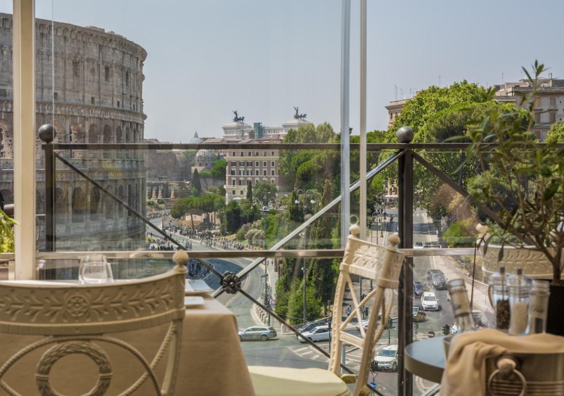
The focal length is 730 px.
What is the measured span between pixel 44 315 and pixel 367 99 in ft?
7.34

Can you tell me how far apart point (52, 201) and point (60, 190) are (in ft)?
0.19

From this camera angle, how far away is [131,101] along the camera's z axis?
330 cm

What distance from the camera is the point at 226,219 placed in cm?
345

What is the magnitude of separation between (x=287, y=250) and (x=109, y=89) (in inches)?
43.3

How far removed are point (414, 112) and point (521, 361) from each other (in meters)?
18.9

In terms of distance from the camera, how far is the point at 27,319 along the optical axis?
150 cm

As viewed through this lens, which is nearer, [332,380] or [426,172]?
[332,380]

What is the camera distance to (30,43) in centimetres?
313

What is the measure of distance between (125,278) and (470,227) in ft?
6.61

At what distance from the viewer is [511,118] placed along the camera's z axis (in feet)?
5.63

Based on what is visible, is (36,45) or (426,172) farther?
(426,172)

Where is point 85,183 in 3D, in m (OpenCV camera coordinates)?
(-0.89, -0.07, 3.28)

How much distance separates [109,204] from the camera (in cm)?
330

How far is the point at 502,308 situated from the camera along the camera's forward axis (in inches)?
57.5

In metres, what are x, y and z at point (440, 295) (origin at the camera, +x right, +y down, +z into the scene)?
(0.81, 0.50, 3.71)

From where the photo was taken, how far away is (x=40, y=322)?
150 cm

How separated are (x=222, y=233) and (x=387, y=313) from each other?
4.20 feet

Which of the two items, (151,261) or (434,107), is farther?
(434,107)

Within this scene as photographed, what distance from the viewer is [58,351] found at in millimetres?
1496

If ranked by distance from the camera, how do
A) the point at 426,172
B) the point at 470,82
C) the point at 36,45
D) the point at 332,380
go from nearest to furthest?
the point at 332,380 < the point at 36,45 < the point at 426,172 < the point at 470,82

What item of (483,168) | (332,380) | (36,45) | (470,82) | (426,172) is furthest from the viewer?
(470,82)

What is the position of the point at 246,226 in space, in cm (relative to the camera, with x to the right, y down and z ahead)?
(-17, 13, 347)
